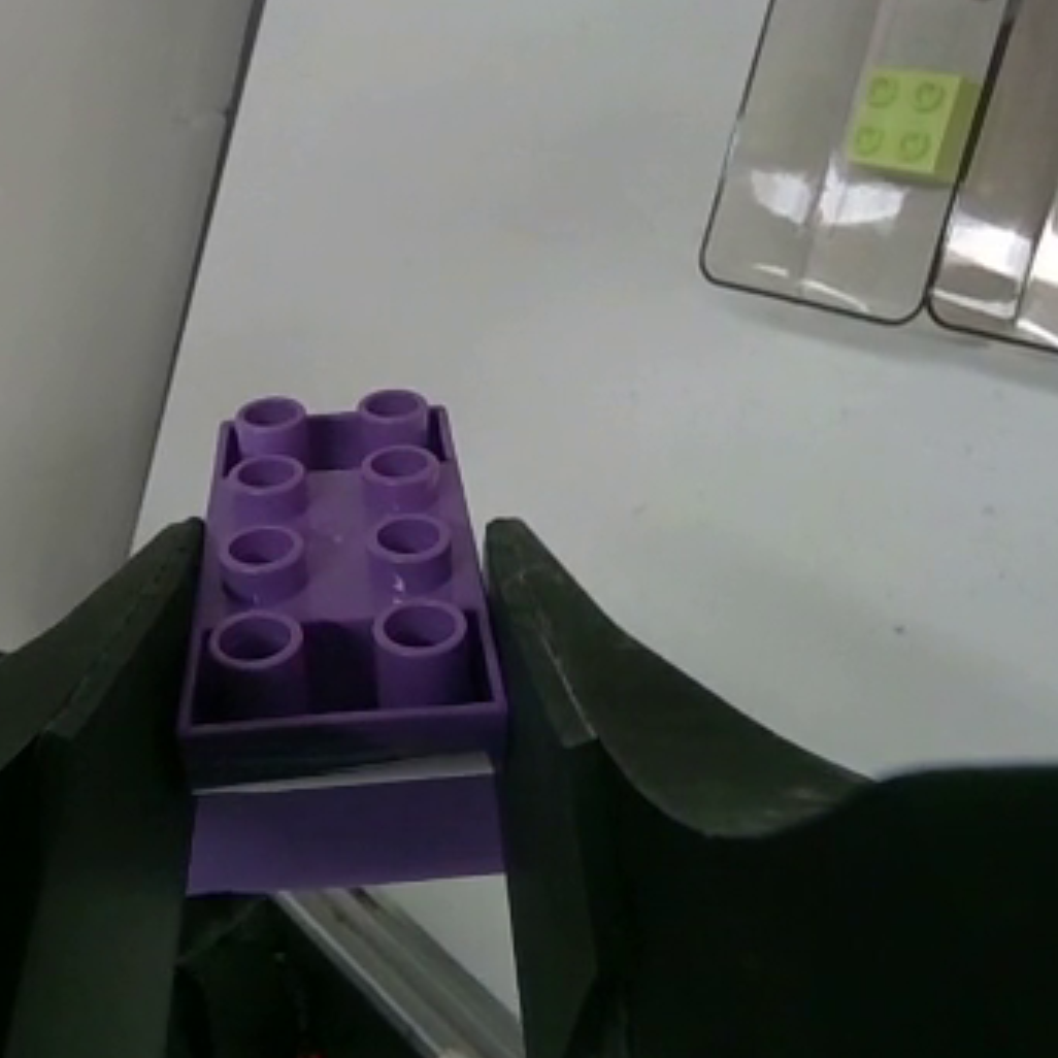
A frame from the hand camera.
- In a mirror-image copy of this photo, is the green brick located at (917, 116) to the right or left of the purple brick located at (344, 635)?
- Left.
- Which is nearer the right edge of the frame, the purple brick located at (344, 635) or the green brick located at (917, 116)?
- The green brick.
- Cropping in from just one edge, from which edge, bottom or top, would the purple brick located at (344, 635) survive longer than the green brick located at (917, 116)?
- Top.
